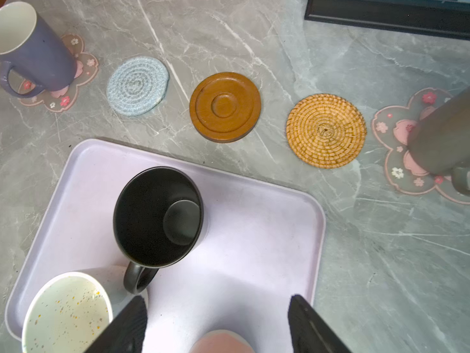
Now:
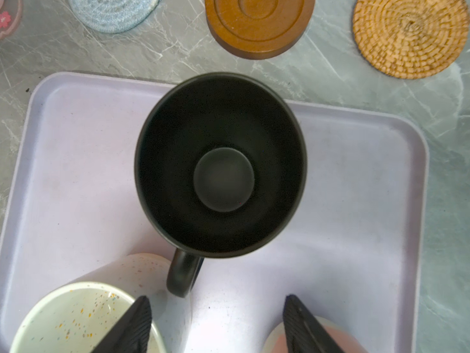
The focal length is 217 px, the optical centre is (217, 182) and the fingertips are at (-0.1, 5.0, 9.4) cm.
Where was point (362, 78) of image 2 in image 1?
[289, 163]
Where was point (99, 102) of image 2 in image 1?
[113, 159]
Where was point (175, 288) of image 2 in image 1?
[128, 287]
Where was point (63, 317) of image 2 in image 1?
[61, 296]
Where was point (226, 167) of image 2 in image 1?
[186, 214]
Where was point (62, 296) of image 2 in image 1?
[64, 279]
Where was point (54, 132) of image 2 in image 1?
[80, 175]
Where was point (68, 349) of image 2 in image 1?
[60, 320]
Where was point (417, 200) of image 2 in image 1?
[316, 256]
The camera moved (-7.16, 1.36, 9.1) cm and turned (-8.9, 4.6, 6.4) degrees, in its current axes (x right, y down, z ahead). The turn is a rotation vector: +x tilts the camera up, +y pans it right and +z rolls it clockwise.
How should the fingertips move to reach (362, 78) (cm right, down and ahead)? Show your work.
Same point in image 1: (289, 163)
Lens distortion: small
Without the rotation = (289, 163) rotated by (8.9, -4.6, -6.4) degrees = (267, 122)
Parallax in x = 267 - 362 = -95 px
Pixels from centre = 267 - 217 = 50 px
Depth = (focal length * move right - pixels from centre * move ahead) / parallax = (217 * (-7.16) - 50 * 9.1) / (-95) = (-1553.72 - 455) / (-95) = -2008.72 / (-95) = 21.1 cm
Right of the camera: about 14.2 cm
Down from the camera: about -9.5 cm
From the fingertips = (right, down, depth) - fingertips = (14.2, -9.5, 21.1) - (-0.1, 5.0, 9.4) = (14.3, -14.5, 11.7) cm
Between the fingers? no
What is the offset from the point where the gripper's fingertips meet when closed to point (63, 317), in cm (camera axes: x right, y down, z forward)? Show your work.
Same point in image 1: (61, 296)
Lens distortion: small
Without the rotation = (61, 296) rotated by (8.9, -4.6, -6.4) degrees = (58, 278)
Parallax in y = 278 - 317 = -39 px
Pixels from centre = 278 - 182 = 96 px
Depth = (focal length * move down - pixels from centre * move ahead) / parallax = (217 * 1.36 - 96 * 9.1) / (-39) = (295.12 - 873.6) / (-39) = -578.48 / (-39) = 14.8 cm
Right of the camera: about -10.5 cm
Down from the camera: about 8.6 cm
From the fingertips = (right, down, depth) - fingertips = (-10.5, 8.6, 14.8) - (-0.1, 5.0, 9.4) = (-10.4, 3.6, 5.4) cm
Between the fingers? no
